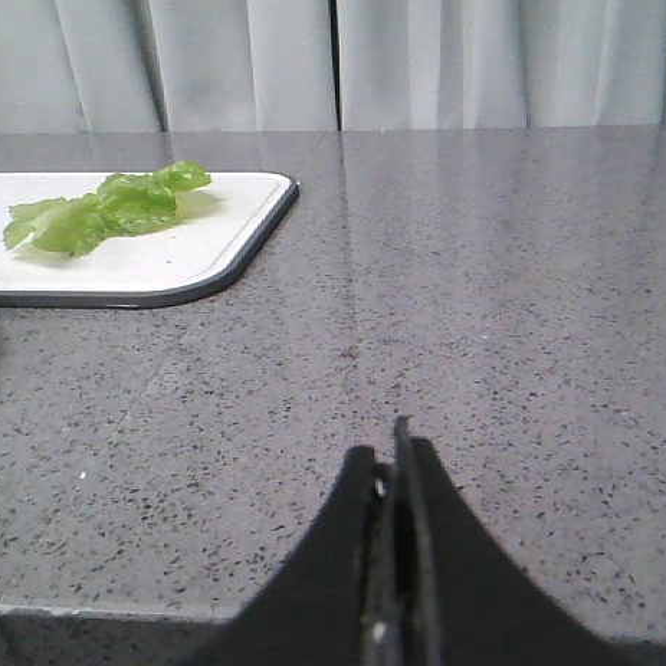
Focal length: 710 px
gripper to the lettuce: go left or go right?
Left.
Is the gripper going to be short of the lettuce even after moving 80cm in the direction it points? Yes or no?
No.
